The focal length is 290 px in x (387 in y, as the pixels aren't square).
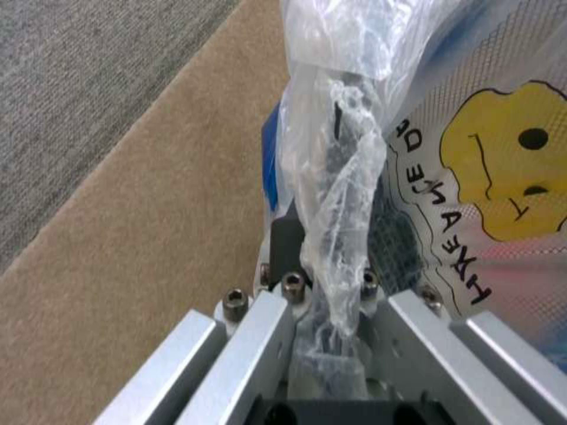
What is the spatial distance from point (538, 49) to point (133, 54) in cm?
47.6

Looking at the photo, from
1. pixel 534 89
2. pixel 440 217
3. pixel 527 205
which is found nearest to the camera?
pixel 534 89

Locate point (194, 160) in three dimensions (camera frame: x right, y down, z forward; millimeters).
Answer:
(-126, -57, 412)

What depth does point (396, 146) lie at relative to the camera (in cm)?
23.1

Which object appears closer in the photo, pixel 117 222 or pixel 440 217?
pixel 440 217

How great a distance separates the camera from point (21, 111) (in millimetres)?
377

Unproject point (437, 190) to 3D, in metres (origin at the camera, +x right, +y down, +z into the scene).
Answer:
(0.125, -0.014, 0.230)

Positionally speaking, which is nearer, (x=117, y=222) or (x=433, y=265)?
(x=433, y=265)

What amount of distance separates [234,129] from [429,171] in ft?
0.963

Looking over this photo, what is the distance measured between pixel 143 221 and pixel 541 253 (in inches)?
15.68

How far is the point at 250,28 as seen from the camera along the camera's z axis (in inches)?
19.49

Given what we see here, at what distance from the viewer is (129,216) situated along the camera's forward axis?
372 mm

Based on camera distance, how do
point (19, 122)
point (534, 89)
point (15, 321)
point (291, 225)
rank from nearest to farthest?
point (291, 225) < point (534, 89) < point (15, 321) < point (19, 122)

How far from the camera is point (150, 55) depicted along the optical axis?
44.3cm

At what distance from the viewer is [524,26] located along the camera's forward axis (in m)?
0.150

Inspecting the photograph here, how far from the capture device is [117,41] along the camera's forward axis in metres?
0.436

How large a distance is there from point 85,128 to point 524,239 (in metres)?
0.488

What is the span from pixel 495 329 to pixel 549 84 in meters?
0.139

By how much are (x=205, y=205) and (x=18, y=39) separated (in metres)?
0.314

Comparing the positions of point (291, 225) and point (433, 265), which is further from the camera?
point (433, 265)

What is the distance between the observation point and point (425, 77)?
18.5 centimetres

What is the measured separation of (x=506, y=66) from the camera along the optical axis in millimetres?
162

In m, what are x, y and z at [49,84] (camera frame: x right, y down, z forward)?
(-0.322, -0.135, 0.395)
